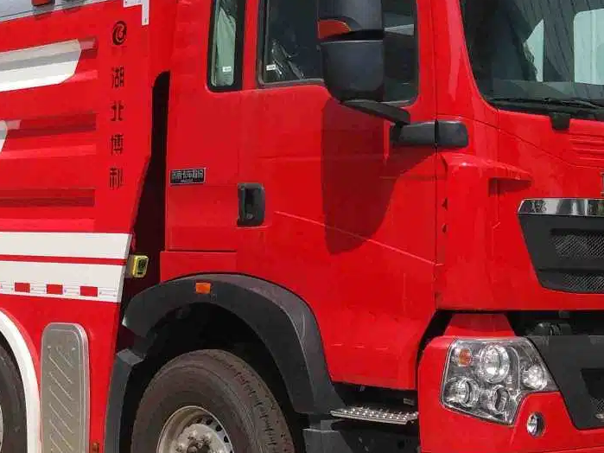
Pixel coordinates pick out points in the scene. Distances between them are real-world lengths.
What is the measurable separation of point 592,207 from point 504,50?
71cm

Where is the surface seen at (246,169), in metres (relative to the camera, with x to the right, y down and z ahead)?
(-0.24, -0.25, 6.32)

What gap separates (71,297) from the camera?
23.4ft

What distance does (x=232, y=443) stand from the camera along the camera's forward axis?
6163 mm

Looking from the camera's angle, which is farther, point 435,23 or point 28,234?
point 28,234

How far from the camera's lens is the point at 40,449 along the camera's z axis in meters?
7.28

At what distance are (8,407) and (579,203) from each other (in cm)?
332

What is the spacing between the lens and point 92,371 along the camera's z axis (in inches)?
275

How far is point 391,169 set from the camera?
5723 millimetres

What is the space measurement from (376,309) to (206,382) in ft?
3.13

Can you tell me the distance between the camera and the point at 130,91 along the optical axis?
681 centimetres

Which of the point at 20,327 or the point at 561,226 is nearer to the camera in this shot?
the point at 561,226

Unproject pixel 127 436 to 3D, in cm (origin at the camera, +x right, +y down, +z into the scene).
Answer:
(-83, 100, 683)

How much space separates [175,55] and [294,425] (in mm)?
1824

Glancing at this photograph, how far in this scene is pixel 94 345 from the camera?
699 cm

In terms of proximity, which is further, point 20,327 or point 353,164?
point 20,327

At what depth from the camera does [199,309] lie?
6.54 m

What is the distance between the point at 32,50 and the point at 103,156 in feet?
2.90

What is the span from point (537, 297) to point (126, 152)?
220cm

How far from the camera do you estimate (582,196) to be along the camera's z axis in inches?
227

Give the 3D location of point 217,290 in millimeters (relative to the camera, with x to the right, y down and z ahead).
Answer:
(-371, 278, 6268)
